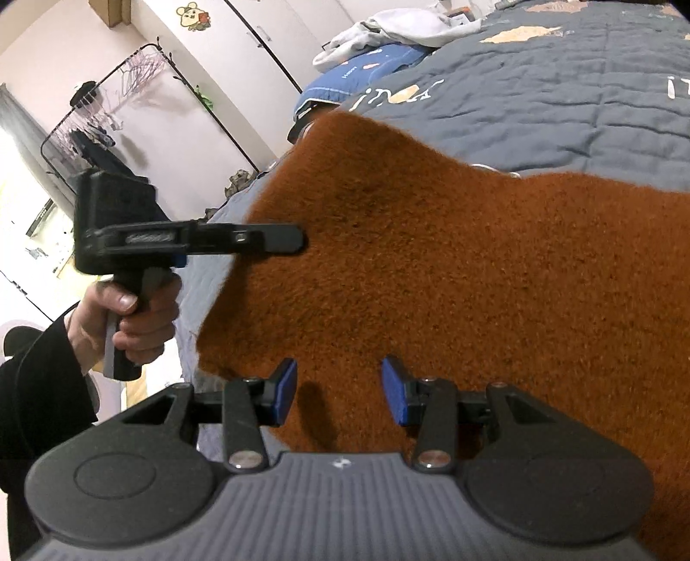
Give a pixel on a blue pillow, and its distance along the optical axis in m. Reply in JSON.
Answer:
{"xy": [357, 73], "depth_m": 0.772}

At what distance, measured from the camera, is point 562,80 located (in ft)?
0.84

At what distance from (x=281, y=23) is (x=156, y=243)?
83.73 inches

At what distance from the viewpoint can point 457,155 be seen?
0.882 feet

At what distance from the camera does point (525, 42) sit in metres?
0.41

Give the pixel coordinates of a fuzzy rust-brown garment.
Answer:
[453, 276]

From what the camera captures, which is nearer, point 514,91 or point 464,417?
point 464,417

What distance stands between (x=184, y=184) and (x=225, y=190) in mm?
305

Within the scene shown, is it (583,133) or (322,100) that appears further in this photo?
(322,100)

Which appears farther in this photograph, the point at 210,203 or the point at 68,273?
the point at 68,273

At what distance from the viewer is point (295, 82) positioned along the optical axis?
1.69 metres

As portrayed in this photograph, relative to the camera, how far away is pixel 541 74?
291 millimetres

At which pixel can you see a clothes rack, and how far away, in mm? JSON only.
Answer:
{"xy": [109, 75], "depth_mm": 1270}

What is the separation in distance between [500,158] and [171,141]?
2203 millimetres

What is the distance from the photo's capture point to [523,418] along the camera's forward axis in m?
0.07

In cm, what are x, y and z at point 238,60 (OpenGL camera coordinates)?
(-60.2, 134.4, -145.8)

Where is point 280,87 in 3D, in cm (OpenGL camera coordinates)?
(-37.0, 123.3, -165.5)

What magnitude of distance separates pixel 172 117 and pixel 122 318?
2.16 meters

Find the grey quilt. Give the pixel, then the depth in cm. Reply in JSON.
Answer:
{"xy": [560, 108], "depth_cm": 22.8}

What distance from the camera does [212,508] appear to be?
4.1 centimetres

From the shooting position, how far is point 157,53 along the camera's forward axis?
4.454 ft
